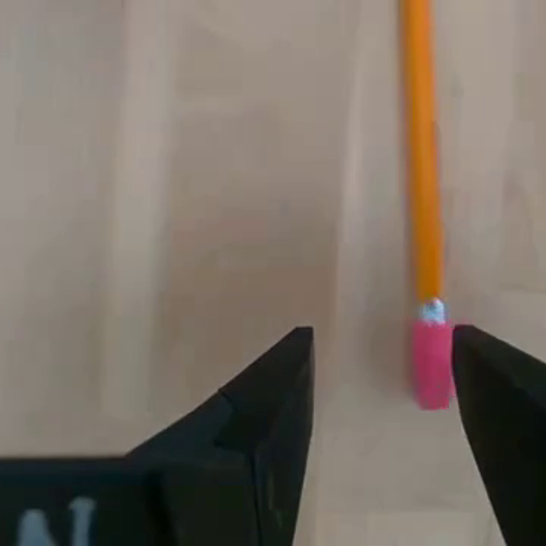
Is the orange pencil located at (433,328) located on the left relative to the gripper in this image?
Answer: No.
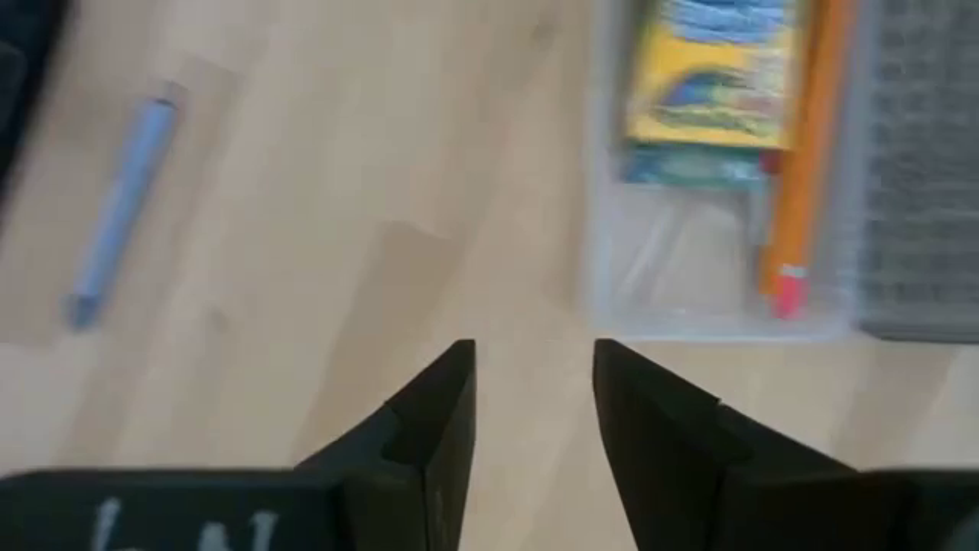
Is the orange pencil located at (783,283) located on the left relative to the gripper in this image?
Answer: No.
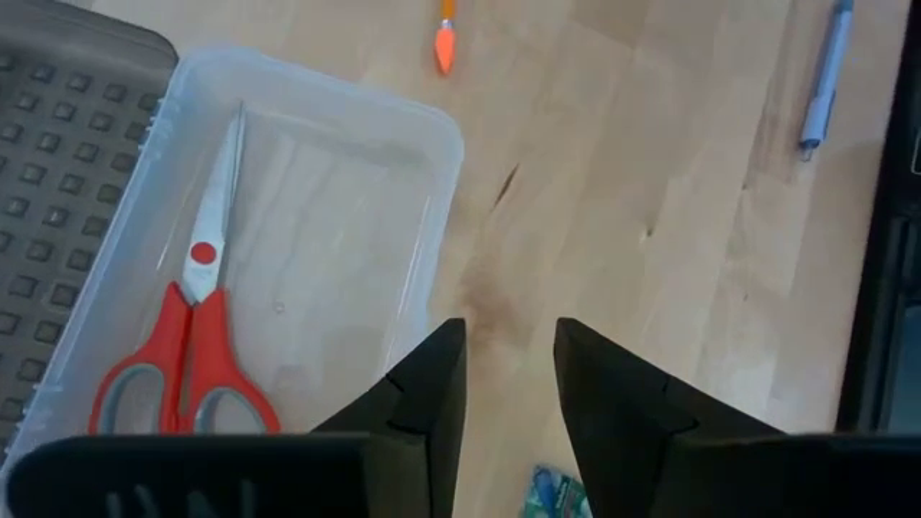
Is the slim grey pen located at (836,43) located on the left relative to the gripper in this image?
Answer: No.
